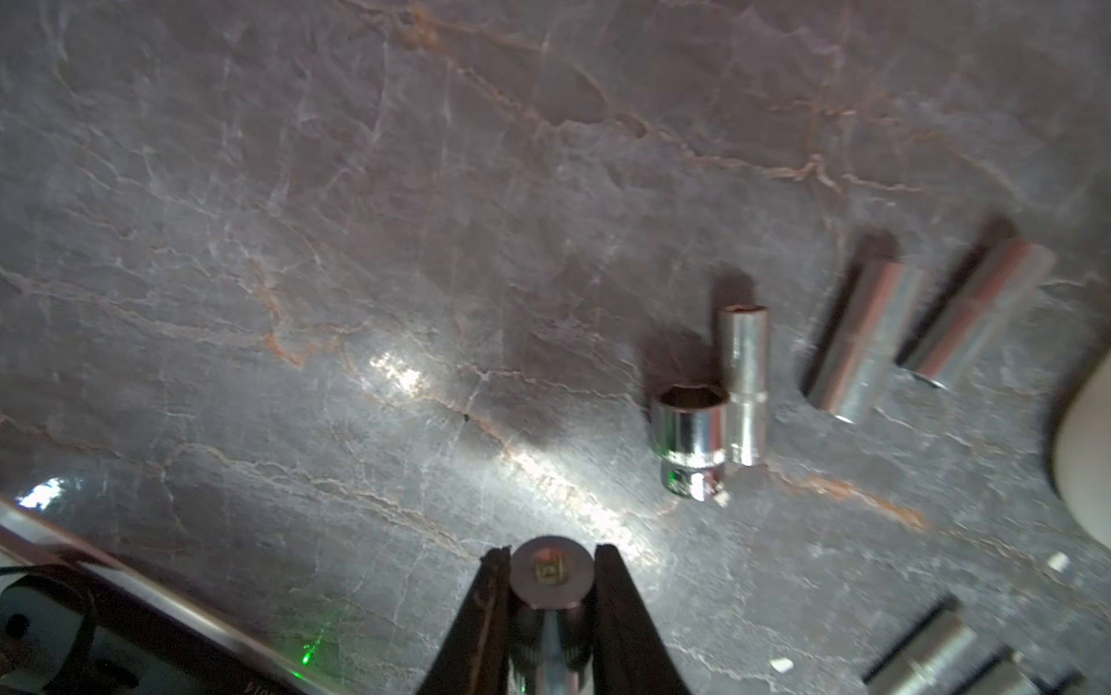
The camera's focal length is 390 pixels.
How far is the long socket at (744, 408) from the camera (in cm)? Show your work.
Real size ≈ 5.0 cm
Edge pixels: (744, 304), (744, 465)
Apparent size = 465 − 304 = 161 px
Depth = focal length × real size / apparent size = 390 × 5.0 / 161 = 12.1 cm
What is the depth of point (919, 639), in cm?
15.8
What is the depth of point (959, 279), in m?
0.132
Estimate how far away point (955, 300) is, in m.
0.127
